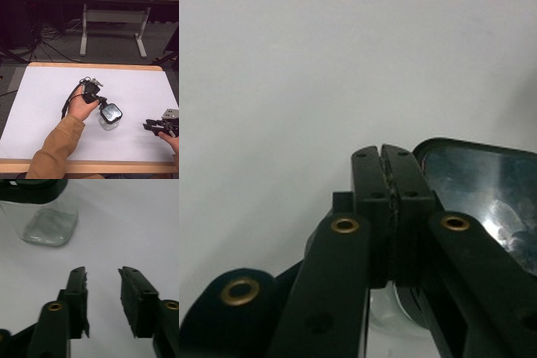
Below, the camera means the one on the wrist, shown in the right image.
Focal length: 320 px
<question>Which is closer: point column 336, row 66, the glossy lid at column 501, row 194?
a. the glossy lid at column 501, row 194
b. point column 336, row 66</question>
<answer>a</answer>
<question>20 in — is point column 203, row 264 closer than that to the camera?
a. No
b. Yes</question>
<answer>b</answer>
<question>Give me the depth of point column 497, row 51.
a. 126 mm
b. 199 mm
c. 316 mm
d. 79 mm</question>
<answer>c</answer>
